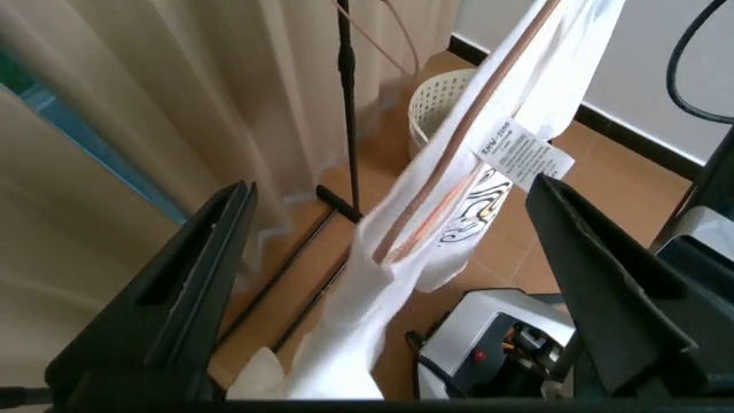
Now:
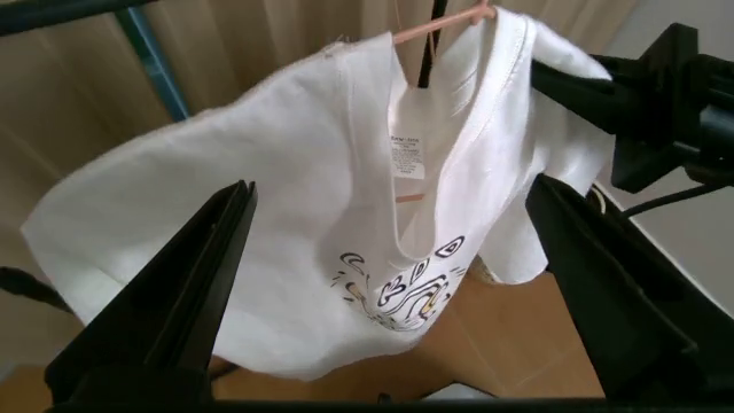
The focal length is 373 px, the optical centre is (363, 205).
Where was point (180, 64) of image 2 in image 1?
[51, 73]
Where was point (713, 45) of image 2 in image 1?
out of view
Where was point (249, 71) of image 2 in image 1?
[139, 58]
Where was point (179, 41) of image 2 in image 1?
[36, 42]
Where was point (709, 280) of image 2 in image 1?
[634, 115]
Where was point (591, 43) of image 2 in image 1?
out of view
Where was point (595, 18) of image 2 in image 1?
out of view
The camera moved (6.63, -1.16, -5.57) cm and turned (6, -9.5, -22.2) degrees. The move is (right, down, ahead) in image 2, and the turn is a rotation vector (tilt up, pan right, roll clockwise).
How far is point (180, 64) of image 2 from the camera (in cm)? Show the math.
In image 1: (51, 73)
Lens distortion: small
With the camera's turn undone = (51, 73) rotated by (-6, 9.5, 22.2) degrees = (206, 44)
Shift in x = 206 - 180 = 26 px
Pixels from centre = 206 - 363 = -157 px
Depth = (focal length × move right - pixels from centre × move ahead) / shift = (373 × 6.63 - (-157) × (-5.57)) / 26 = (2472.99 - 874.49) / 26 = 1598.5 / 26 = 61.5 cm
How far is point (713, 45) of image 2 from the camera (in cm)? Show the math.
In image 1: out of view, so can't triangulate
Depth by eye ≈ 89.1 cm
